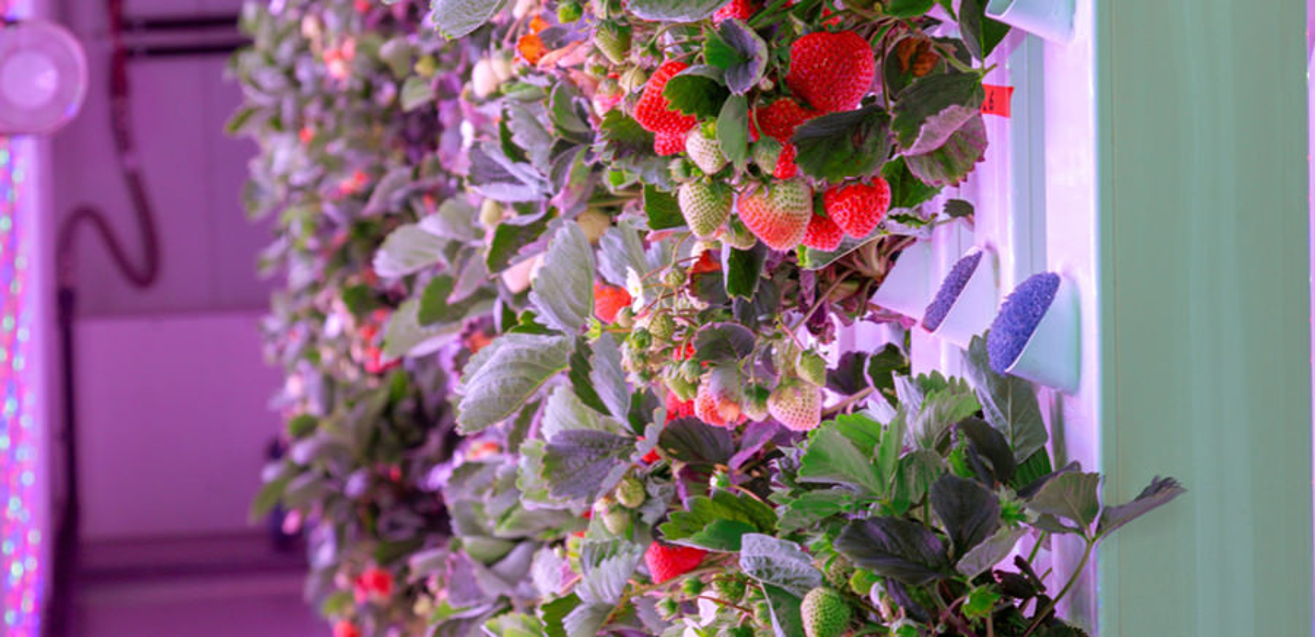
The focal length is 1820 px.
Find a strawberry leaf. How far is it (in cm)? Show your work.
Pixel: (843, 143)
Endpoints: (795, 157), (889, 132)
Size in the image = sqrt((889 - 795)**2 + (157 - 132)**2) = 97 px
Actual size ~ 3.9 cm
Distance = focal length * actual size / size in the image = 1820 * 3.9 / 97 = 73.2 cm
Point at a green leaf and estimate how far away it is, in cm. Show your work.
Pixel: (1007, 403)
Endpoints: (969, 344), (1038, 449)
Size in the image = sqrt((1038 - 969)**2 + (449 - 344)**2) = 126 px
Actual size ~ 5.1 cm
Distance = focal length * actual size / size in the image = 1820 * 5.1 / 126 = 73.7 cm
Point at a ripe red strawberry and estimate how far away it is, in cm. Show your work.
Pixel: (832, 69)
Endpoints: (786, 73), (875, 67)
Size in the image = sqrt((875 - 786)**2 + (73 - 67)**2) = 89 px
Actual size ~ 3.6 cm
Distance = focal length * actual size / size in the image = 1820 * 3.6 / 89 = 73.6 cm
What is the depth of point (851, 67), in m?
0.739
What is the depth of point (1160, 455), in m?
0.696
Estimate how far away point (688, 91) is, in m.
0.729
